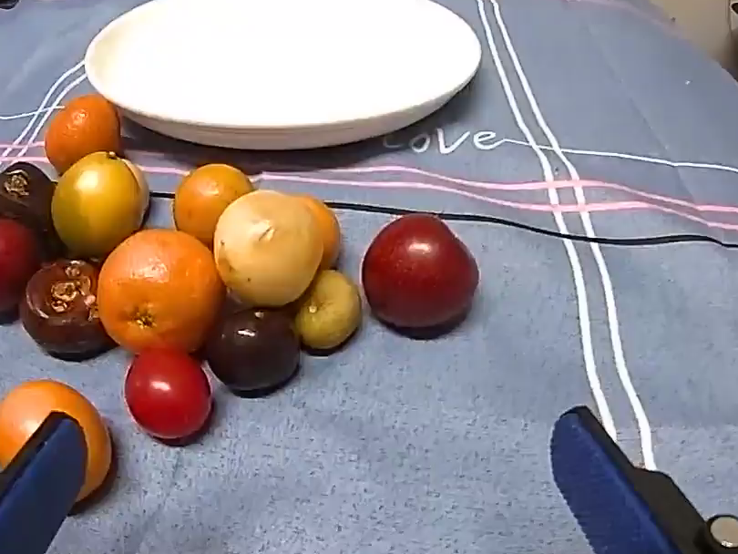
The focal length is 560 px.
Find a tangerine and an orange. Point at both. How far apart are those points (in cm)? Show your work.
Tangerine: at (87, 122), depth: about 26.6 cm
Orange: at (158, 291), depth: about 17.6 cm
Difference in the image plane: about 10.4 cm
Depth difference = 26.6 - 17.6 = 9.0 cm
Straight-line distance = sqrt(difference in the image plane^2 + depth difference^2) = sqrt(10.4^2 + 9.0^2) = 13.8 cm
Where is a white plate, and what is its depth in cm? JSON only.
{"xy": [254, 61], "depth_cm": 36.9}
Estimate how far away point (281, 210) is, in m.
0.181
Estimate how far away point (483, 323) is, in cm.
20.6
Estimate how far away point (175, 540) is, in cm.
14.5
